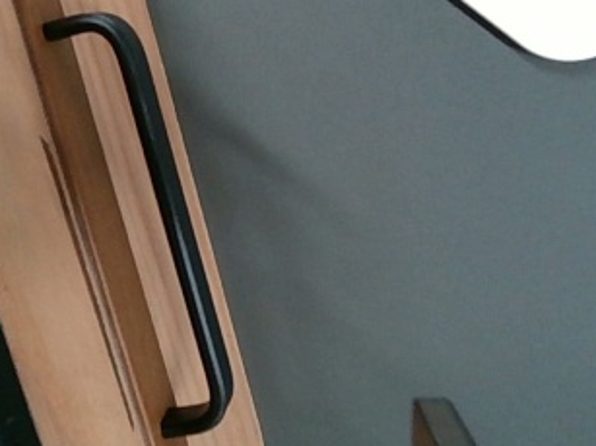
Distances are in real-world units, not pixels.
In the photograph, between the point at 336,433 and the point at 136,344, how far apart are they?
196 mm

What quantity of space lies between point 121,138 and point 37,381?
0.413 feet

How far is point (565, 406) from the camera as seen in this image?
42.3 centimetres

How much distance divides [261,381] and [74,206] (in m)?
0.22

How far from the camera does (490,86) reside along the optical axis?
0.38 metres

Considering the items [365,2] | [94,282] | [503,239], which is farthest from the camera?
[503,239]

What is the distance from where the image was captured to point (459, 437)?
12.8 centimetres

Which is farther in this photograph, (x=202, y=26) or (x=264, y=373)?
(x=264, y=373)

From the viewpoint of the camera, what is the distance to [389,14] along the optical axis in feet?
1.22

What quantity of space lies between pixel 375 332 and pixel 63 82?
0.764 feet

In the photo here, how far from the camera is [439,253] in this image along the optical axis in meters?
0.41

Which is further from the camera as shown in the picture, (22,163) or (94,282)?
(94,282)

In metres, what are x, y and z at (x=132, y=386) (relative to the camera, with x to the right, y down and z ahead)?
(-0.062, 0.061, 0.282)

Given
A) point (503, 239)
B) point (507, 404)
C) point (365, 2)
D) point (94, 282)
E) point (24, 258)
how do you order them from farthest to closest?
point (507, 404), point (503, 239), point (365, 2), point (94, 282), point (24, 258)

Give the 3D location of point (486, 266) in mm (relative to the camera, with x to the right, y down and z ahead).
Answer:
(97, 22, 405)

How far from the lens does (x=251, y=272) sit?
42.8 centimetres

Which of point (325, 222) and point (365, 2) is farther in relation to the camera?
point (325, 222)

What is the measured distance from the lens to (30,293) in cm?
22.4

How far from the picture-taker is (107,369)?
264mm

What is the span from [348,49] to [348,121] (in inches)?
1.47

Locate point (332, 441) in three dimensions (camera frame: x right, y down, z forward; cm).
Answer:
(1.9, 12.7, 45.3)

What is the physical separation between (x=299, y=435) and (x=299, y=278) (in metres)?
0.10

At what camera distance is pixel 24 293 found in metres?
0.22
